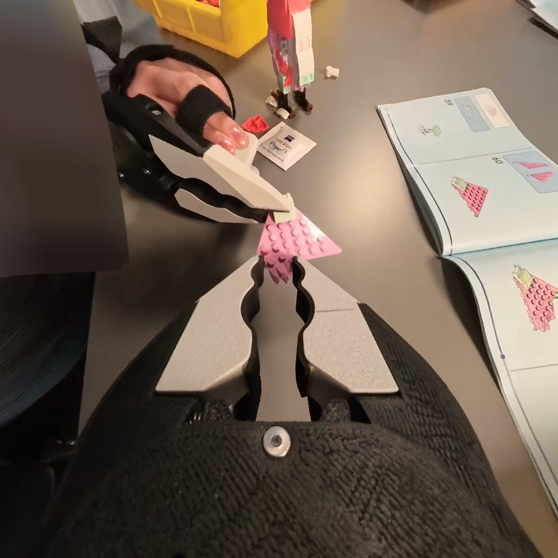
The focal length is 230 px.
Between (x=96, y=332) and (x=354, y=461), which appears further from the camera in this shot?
(x=96, y=332)

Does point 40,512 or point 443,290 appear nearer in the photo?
point 443,290

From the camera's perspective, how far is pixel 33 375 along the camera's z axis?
24.2 cm

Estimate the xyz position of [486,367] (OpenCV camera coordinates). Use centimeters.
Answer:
(14.9, 6.3, 16.8)

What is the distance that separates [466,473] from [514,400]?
0.168m

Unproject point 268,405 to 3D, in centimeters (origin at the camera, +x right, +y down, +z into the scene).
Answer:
(-0.7, 9.3, 17.2)

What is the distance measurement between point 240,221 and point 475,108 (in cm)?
29.3

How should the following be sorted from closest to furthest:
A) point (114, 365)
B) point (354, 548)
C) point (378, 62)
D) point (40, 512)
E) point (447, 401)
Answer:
1. point (354, 548)
2. point (447, 401)
3. point (114, 365)
4. point (40, 512)
5. point (378, 62)

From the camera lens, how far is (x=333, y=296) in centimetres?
10.0

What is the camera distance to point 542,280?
0.557ft

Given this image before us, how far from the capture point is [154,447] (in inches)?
1.94

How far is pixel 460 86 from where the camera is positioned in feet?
0.898

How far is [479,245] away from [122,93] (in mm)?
299

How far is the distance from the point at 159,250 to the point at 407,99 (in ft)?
1.072

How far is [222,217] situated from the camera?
192 millimetres

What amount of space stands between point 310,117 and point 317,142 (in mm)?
42

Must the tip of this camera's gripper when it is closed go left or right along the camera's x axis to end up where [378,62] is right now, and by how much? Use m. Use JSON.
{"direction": "right", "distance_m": 0.129}

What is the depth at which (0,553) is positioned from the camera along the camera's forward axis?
211mm

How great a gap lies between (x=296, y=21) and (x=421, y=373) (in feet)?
0.927

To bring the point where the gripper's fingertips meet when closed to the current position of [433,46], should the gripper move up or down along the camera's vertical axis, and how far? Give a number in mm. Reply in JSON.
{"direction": "up", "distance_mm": 289}

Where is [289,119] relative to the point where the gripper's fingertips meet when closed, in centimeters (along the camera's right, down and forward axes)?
(1.3, -17.8, 12.7)

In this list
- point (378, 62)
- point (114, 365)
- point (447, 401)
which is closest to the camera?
point (447, 401)

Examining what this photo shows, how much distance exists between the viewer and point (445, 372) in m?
0.169

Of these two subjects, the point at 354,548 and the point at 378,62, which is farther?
the point at 378,62

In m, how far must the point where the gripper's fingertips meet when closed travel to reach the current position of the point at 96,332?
0.177

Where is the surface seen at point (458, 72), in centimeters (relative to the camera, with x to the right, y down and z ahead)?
(21.7, -24.9, 28.2)

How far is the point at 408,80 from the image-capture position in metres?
0.285
